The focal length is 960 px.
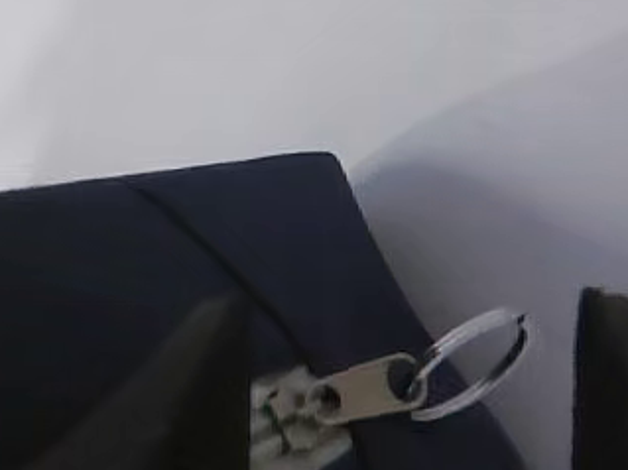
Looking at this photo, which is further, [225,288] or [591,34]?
[591,34]

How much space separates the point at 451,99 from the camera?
267mm

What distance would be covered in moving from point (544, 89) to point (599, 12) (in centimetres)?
2.4

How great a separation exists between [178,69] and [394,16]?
9.0 cm

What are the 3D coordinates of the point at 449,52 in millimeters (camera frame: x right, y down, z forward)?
(38, -52, 268)

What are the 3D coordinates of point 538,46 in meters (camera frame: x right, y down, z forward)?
(0.060, -0.050, 0.250)

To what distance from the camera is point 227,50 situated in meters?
0.323

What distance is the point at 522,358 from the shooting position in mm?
250

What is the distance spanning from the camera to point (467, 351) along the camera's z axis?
0.849ft

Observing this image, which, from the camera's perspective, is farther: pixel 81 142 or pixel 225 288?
pixel 81 142

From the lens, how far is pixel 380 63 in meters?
0.283

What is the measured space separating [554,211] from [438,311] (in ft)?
0.144

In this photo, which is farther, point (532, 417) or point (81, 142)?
point (81, 142)

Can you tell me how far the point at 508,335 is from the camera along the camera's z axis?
0.823ft

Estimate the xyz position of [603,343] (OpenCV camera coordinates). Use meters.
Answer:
(0.030, 0.011, 0.101)

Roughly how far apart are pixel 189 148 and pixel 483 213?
0.378 feet

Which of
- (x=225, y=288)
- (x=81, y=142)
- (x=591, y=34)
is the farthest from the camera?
(x=81, y=142)

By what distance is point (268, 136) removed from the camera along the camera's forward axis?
310 mm

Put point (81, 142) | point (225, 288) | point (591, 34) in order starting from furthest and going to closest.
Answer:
1. point (81, 142)
2. point (591, 34)
3. point (225, 288)

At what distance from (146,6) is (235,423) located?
263 mm

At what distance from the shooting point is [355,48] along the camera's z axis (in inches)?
11.40

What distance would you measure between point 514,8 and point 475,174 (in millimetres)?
47

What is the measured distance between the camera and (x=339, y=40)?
11.56 inches
